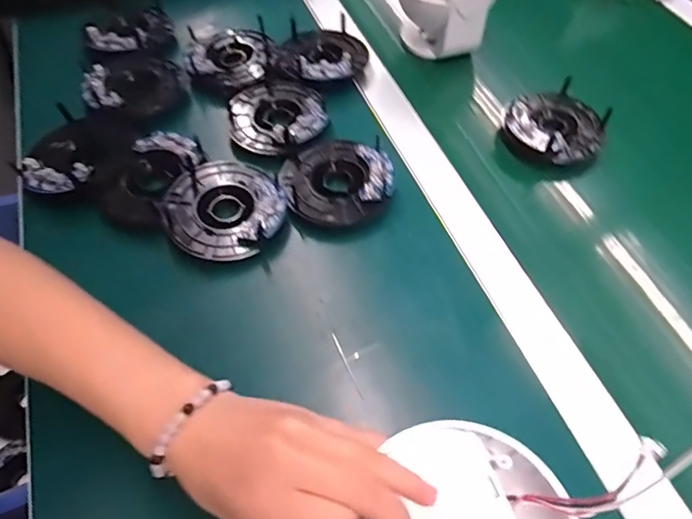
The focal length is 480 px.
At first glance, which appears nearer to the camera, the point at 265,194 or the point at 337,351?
the point at 337,351

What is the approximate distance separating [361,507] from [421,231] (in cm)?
23.5

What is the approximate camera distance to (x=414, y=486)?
0.236 meters

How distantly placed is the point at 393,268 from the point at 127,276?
0.253 metres

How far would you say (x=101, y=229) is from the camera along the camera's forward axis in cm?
46.5

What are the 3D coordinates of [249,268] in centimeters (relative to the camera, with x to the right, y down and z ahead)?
(-8.0, 0.8, 40.5)

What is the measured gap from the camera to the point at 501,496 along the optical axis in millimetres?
246

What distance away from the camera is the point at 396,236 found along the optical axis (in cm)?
40.5

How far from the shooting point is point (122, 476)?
0.384m

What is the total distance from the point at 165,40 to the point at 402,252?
395 millimetres

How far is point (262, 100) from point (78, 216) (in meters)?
0.209

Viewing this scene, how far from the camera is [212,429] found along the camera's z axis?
9.50 inches

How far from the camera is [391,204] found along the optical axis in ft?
1.372

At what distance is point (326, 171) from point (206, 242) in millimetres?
127

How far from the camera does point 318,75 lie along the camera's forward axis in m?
0.518

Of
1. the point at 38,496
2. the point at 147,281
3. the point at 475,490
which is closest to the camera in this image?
the point at 475,490

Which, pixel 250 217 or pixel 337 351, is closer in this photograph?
pixel 337 351

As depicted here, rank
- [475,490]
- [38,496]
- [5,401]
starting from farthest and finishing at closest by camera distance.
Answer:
[5,401] → [38,496] → [475,490]

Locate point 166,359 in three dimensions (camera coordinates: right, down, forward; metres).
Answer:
(-0.100, 0.056, 0.276)

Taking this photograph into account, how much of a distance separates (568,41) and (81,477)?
3.066ft

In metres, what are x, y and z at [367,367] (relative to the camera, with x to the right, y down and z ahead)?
(0.017, 0.081, 0.365)

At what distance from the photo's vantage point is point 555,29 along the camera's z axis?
2.751 ft

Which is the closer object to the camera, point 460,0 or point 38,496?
point 38,496
